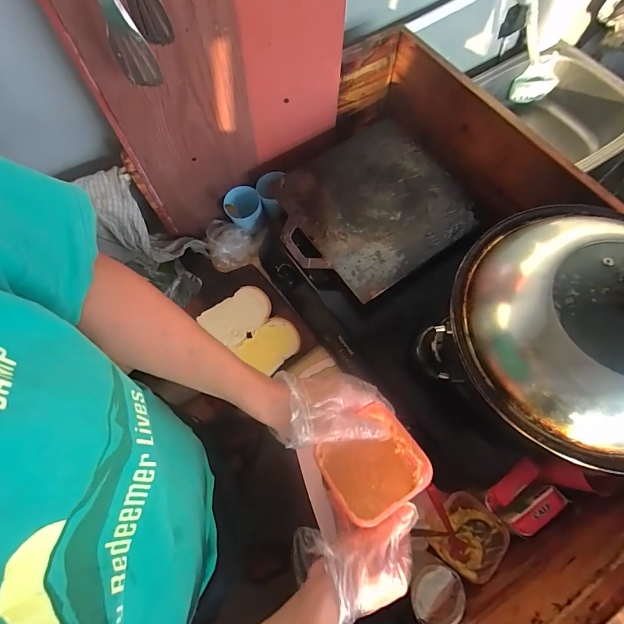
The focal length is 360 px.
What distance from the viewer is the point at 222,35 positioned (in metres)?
0.485

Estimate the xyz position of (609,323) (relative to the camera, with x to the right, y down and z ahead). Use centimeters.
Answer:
(30.4, 1.1, 36.4)

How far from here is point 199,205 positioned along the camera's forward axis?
0.724 m

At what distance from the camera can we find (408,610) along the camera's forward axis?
0.490m

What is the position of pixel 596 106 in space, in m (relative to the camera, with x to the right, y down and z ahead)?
(0.817, -0.591, 1.025)

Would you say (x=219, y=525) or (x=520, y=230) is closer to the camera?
(x=520, y=230)

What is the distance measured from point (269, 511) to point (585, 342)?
1.060m

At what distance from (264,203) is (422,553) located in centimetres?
66.5

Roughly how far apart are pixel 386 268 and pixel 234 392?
0.336 m

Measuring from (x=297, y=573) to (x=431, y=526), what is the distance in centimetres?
24.8

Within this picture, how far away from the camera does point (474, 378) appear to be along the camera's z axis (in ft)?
1.367

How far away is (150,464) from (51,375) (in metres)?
0.101

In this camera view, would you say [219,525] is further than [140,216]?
Yes

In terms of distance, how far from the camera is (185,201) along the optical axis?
0.705 m

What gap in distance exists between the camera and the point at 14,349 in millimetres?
209

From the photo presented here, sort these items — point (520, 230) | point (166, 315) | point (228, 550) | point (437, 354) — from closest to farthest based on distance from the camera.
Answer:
point (166, 315), point (520, 230), point (437, 354), point (228, 550)

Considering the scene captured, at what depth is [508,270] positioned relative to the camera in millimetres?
468

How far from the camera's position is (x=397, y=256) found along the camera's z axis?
23.50 inches

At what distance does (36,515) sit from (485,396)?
41.2 cm

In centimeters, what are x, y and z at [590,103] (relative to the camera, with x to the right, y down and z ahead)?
(80.6, -60.4, 103.5)

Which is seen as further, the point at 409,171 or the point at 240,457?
the point at 240,457

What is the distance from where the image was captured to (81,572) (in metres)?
0.222

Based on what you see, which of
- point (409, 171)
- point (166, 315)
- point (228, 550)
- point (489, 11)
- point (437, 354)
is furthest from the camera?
point (228, 550)
